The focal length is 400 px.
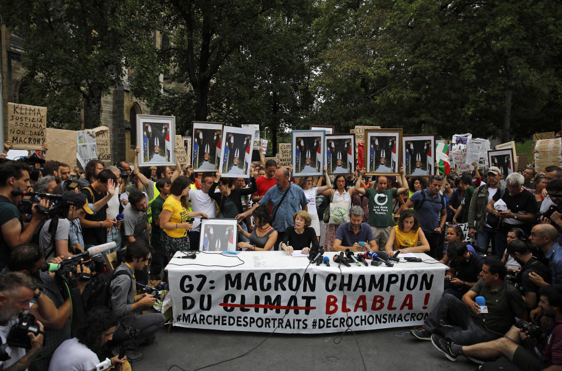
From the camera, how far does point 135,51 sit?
15266 millimetres

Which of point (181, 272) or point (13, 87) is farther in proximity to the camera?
point (13, 87)

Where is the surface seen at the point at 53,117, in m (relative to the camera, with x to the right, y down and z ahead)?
(-8.54, -2.56, 15.05)

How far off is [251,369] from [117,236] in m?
3.30

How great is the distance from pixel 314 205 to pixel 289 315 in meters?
2.91

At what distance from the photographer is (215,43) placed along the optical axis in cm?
2202

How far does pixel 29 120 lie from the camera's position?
7766mm

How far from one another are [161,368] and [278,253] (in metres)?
2.20

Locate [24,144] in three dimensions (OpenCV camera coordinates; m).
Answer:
(-4.94, -0.79, 7.73)

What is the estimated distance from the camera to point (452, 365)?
4500 mm

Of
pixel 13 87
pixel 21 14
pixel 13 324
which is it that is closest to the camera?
pixel 13 324

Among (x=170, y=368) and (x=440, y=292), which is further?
(x=440, y=292)

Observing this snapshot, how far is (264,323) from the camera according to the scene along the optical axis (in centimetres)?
516

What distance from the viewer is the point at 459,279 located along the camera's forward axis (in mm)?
5523

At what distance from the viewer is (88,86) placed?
15.5 m

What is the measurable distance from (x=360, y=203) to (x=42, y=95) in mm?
12802

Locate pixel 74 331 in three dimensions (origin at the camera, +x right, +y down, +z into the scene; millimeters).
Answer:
(-1938, 1369, 3764)

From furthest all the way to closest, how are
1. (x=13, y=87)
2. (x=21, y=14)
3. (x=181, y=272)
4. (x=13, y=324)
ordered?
(x=13, y=87)
(x=21, y=14)
(x=181, y=272)
(x=13, y=324)

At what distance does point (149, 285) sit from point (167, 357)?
1449 mm

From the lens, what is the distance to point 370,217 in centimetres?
739

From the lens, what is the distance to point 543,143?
9.88 m

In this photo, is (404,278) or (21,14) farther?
(21,14)

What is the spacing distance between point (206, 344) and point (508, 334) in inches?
137
